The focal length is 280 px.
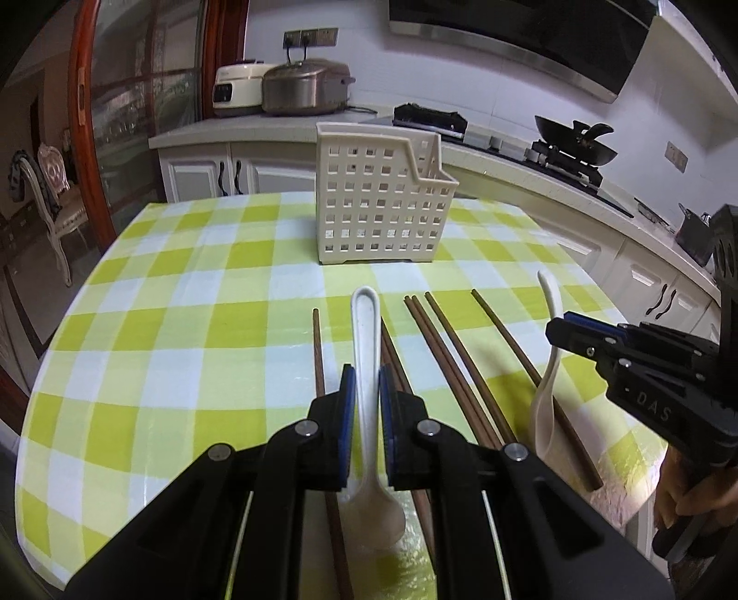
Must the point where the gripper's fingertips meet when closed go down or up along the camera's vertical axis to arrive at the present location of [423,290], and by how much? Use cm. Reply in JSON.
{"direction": "up", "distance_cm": 5.0}

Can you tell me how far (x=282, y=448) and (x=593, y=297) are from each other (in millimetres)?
479

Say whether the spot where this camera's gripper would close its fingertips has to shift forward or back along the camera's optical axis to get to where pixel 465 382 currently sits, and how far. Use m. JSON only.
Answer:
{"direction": "forward", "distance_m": 0.089}

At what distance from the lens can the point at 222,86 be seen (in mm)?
731

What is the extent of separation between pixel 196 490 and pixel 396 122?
2.846 ft

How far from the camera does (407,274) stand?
324mm

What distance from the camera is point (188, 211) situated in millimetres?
402

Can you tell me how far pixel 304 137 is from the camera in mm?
588

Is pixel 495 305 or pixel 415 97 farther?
pixel 415 97

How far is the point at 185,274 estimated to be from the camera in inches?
11.18

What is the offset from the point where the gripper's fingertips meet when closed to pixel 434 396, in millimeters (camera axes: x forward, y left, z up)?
(81, -52, -37)

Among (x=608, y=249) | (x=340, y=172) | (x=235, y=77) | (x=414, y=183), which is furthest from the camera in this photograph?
(x=235, y=77)

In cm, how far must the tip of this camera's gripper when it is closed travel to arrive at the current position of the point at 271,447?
6.9

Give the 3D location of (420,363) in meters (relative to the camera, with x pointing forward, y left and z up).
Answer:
(0.234, -0.044, -0.050)

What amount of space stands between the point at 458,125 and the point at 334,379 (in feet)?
2.570

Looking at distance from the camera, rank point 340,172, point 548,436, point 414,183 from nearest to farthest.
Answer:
point 548,436, point 340,172, point 414,183

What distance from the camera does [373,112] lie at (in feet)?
3.019

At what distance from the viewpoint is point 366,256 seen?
12.73 inches

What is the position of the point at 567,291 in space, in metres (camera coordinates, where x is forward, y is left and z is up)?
(0.347, -0.294, 0.018)

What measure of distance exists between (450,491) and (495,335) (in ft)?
0.792

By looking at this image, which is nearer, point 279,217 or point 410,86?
point 279,217

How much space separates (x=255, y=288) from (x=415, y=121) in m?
0.710

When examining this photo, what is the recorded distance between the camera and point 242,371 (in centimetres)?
20.8

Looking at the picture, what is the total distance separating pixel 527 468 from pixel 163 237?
0.472m

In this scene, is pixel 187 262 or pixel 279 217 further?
pixel 279 217

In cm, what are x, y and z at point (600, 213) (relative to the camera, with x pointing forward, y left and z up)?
(48.2, -55.0, 21.4)

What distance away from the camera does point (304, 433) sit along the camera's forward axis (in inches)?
2.88
